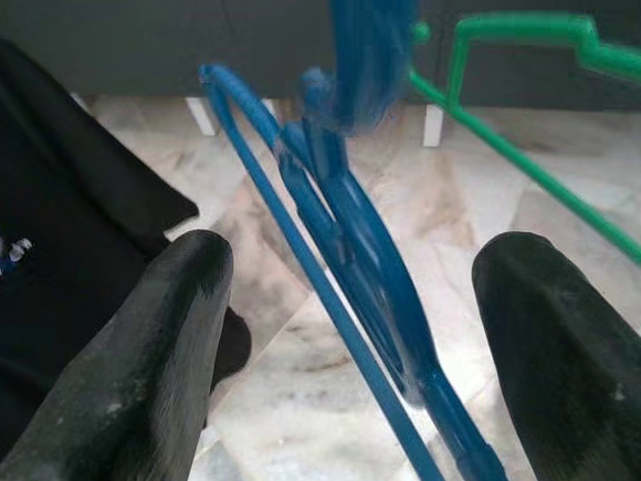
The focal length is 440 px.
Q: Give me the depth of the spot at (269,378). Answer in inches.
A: 33.1 in
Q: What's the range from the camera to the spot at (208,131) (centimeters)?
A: 118.7 cm
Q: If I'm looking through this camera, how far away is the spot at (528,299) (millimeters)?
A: 79 mm
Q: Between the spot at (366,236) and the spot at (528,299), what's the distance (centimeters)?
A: 3.9 cm
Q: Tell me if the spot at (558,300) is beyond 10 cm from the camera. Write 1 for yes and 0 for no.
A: 0
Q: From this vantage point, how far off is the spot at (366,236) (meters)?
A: 0.106 m
